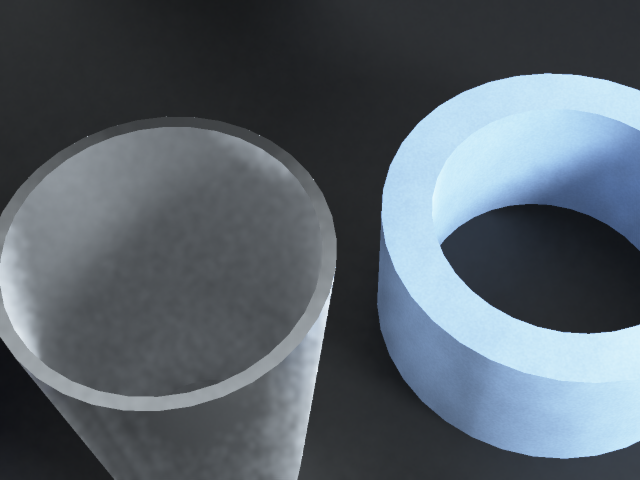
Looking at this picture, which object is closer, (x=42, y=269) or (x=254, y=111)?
(x=42, y=269)

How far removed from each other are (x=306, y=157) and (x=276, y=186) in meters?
0.131

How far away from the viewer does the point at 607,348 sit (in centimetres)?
28.2

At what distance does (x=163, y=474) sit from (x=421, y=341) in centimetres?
8.7

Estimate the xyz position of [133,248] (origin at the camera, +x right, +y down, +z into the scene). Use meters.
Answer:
(-0.047, 0.002, 0.275)

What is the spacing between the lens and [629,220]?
35.1 centimetres

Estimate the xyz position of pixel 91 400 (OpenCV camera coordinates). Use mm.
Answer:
(-44, 31, 210)

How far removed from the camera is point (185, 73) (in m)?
0.402

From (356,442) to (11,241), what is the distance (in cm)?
12.9

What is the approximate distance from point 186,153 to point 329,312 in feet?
0.346

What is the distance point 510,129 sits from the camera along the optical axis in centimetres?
33.1

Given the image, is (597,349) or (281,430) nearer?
(281,430)

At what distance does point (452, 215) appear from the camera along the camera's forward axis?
1.152ft

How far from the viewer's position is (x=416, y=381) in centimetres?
32.2

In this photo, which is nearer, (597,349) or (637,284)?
(597,349)

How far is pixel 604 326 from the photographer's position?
0.340 meters

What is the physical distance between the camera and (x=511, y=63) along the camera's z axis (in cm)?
40.2

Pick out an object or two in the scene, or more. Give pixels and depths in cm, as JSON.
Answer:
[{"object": "cup", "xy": [172, 297], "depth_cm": 29.5}]
